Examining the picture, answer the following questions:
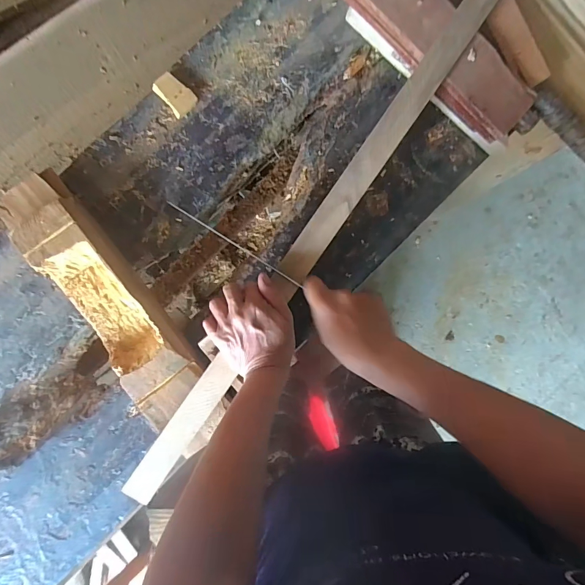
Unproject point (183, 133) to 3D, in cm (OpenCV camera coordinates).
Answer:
(-14.9, -21.8, 52.0)

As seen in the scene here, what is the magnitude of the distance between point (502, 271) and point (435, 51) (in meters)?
0.98

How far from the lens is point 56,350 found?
52.4cm

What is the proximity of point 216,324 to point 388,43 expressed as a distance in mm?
433

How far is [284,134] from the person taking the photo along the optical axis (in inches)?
21.70

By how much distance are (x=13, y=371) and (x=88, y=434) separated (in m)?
0.13

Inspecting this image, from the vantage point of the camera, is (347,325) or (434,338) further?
(434,338)

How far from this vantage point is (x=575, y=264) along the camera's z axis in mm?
1306

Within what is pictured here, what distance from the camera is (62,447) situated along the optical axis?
51.9 centimetres

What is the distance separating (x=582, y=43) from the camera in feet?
1.70

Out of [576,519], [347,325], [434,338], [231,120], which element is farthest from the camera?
[434,338]

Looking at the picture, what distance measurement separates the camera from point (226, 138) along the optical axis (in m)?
0.53

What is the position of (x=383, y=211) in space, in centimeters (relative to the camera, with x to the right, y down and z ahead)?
(13.1, -11.6, 54.0)

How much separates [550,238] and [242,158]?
1.22 meters

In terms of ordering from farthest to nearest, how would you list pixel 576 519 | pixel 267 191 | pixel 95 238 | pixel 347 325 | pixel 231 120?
pixel 267 191
pixel 231 120
pixel 95 238
pixel 347 325
pixel 576 519

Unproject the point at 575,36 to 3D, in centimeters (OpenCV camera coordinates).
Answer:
(38.6, -34.9, 51.6)

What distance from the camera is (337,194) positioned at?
46.0 centimetres

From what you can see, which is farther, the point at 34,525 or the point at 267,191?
the point at 267,191

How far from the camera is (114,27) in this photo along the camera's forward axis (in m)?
0.78

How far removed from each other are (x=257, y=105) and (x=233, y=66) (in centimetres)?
6.2

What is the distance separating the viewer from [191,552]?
0.25 metres

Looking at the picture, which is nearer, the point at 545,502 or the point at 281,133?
the point at 545,502

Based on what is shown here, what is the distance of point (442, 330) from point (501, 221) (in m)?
0.41
